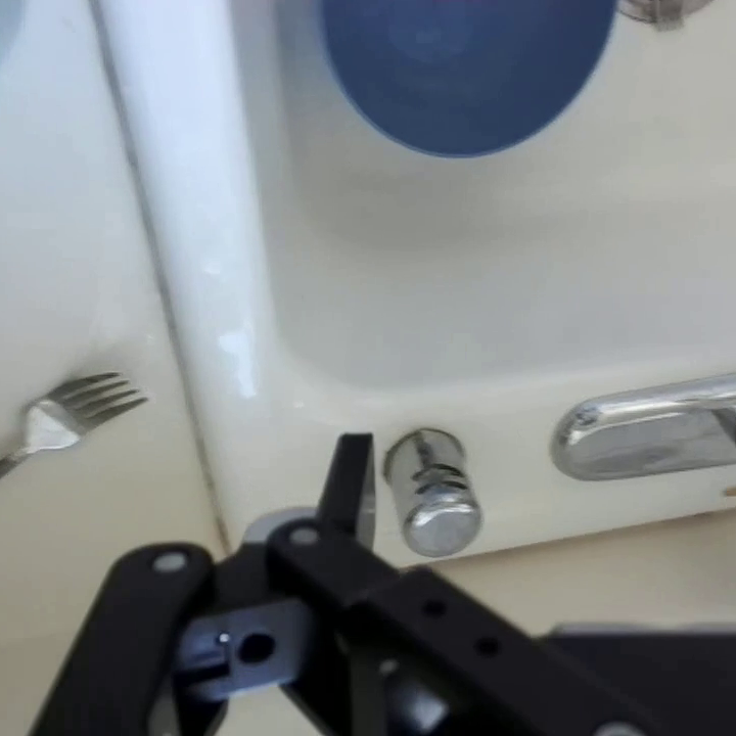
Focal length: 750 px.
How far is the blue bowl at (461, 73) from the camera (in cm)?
44.4
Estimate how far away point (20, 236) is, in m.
0.308
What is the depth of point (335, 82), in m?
0.450
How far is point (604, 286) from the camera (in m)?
0.476
